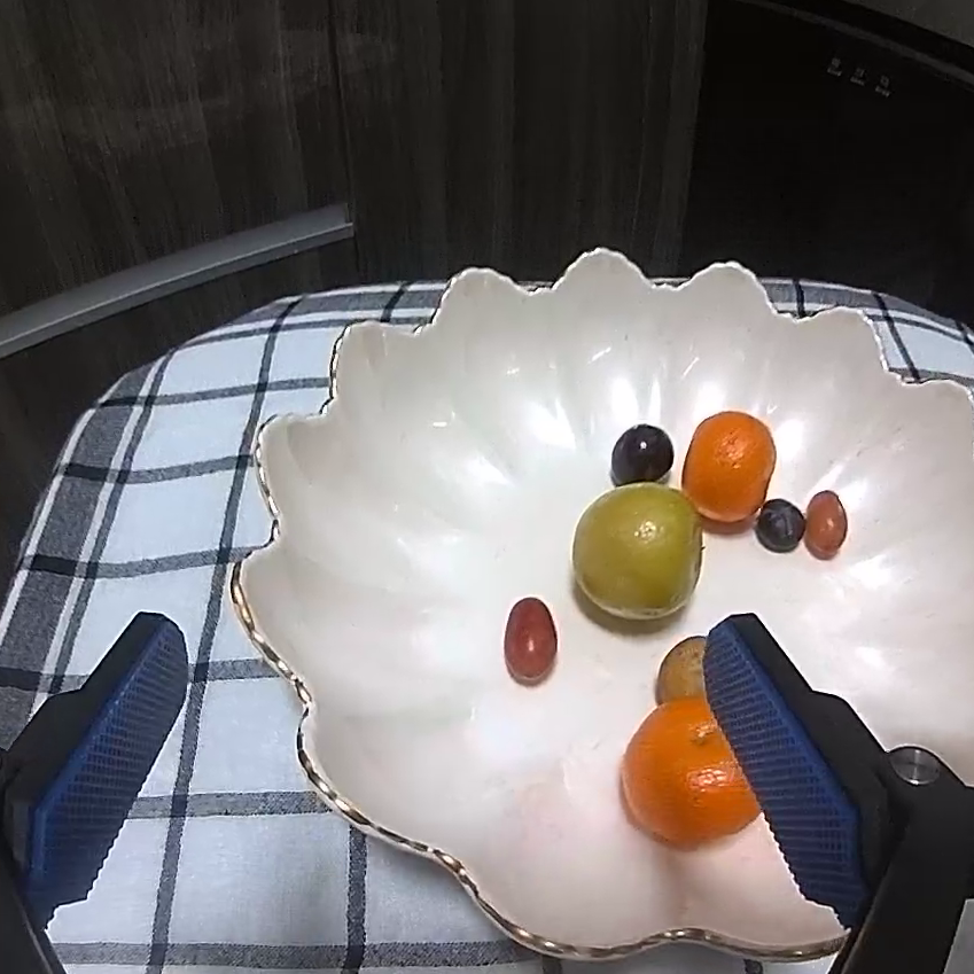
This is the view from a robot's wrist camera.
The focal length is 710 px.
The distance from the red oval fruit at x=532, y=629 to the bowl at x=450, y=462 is 9 cm.
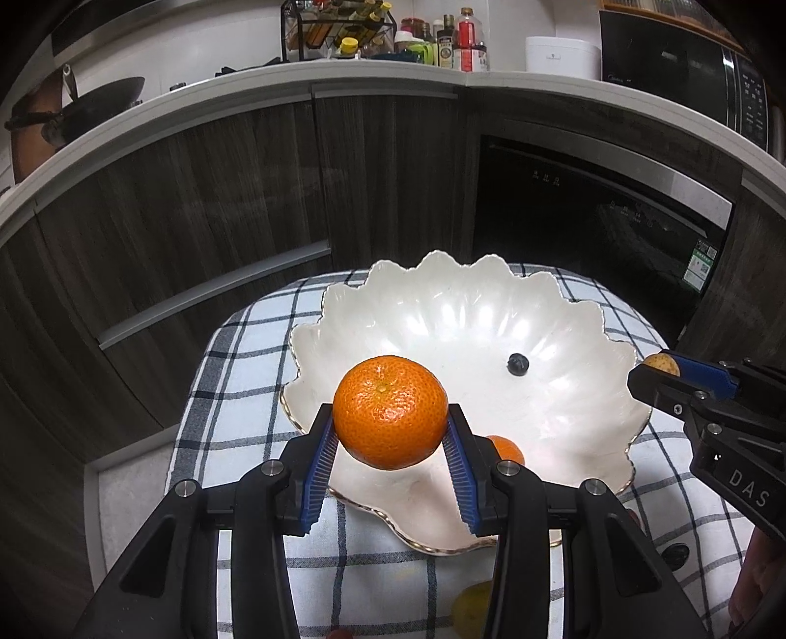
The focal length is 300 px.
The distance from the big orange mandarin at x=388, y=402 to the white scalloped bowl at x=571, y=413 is 21 cm.
